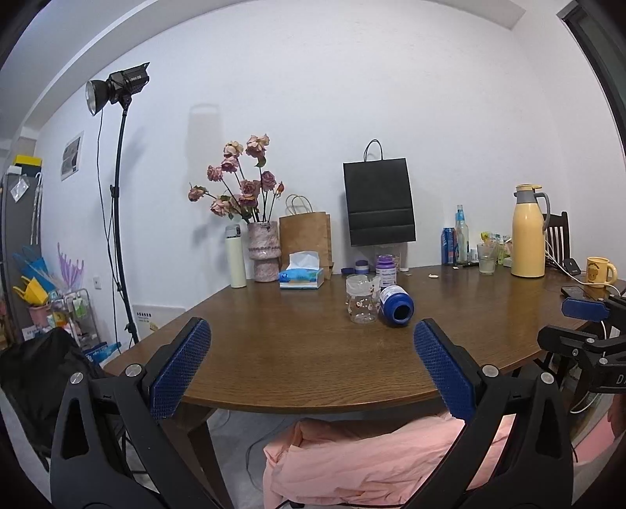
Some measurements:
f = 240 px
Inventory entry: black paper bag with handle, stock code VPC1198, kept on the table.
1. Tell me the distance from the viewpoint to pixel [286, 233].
98.3 centimeters
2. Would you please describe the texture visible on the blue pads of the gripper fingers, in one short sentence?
The blue pads are covered in a fine grid of small raised bumps.
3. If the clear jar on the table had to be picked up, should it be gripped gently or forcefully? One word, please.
Gently
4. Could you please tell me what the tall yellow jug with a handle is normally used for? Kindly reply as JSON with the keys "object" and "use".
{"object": "tall yellow jug", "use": "holding and pouring drinks"}
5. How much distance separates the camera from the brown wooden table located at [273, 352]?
37.3 centimeters
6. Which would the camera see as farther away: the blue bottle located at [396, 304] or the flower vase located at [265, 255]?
the flower vase
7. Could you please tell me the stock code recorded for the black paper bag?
Stock code VPC1198
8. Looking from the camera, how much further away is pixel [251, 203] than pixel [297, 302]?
19.9 centimeters
